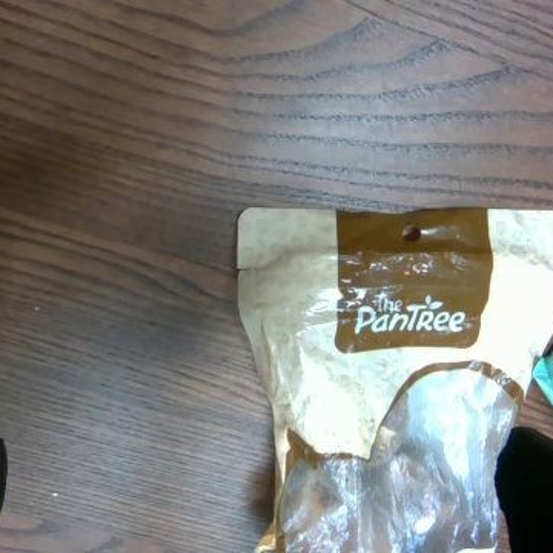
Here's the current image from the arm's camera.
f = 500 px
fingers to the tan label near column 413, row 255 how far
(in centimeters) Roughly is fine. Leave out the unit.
15
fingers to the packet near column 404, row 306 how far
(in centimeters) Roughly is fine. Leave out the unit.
15
